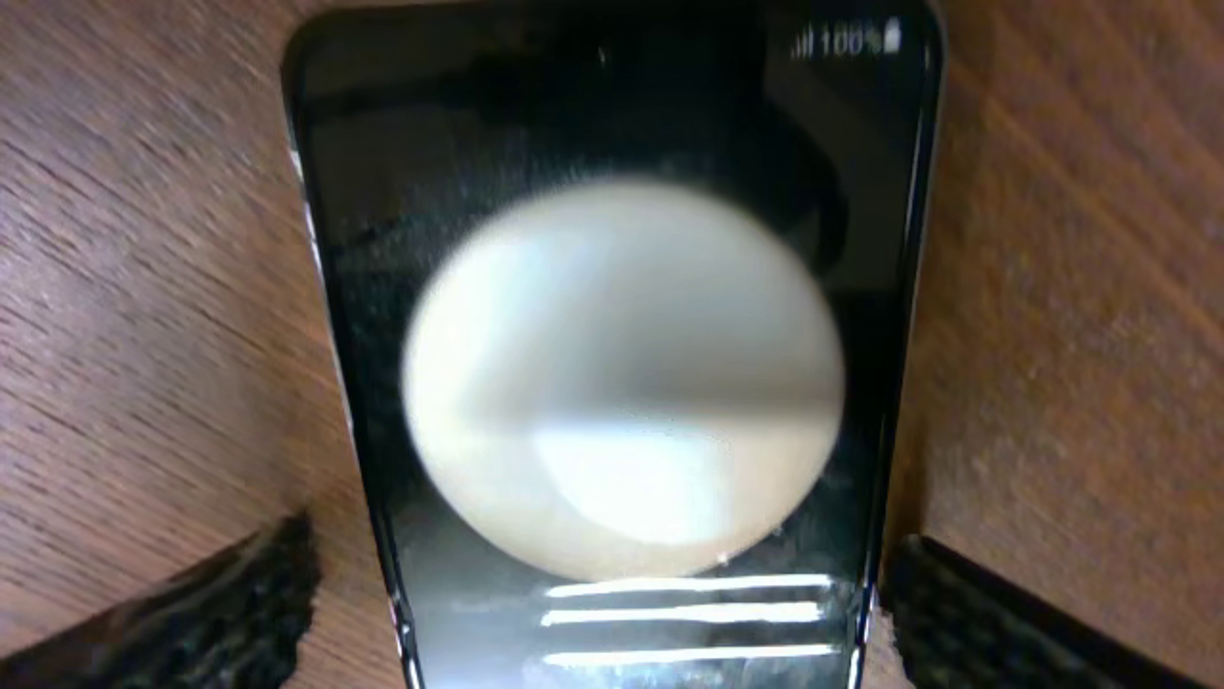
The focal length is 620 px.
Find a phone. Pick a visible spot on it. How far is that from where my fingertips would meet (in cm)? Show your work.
Where the fingertips would meet: pixel (607, 565), depth ≈ 9.5 cm
Phone: pixel (469, 104), depth ≈ 7.3 cm
Forward = object depth - fingertip depth = 7.3 - 9.5 = -2.2 cm
Right of the fingertips ≈ -1.6 cm
Down from the fingertips ≈ -6.2 cm
Distance = √(forward² + right² + down²) = √((-2.2)² + (-1.6)² + (-6.2)²) = 6.8 cm
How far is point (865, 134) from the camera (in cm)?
7.5
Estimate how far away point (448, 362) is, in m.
0.082
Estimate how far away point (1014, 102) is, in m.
0.078
